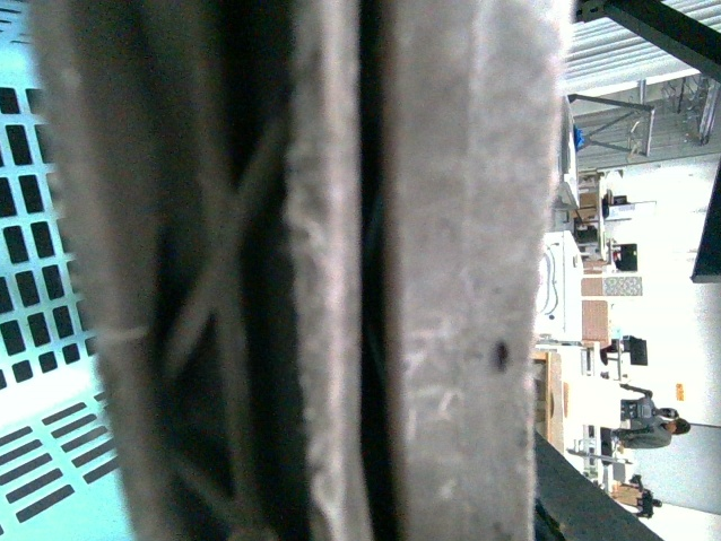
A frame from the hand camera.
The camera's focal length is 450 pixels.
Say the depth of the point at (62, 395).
0.279 metres
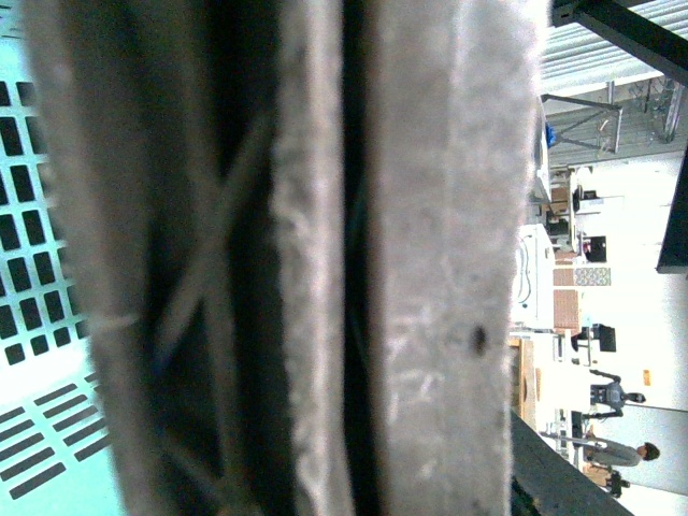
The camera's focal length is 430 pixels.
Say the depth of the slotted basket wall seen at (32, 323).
0.266 metres
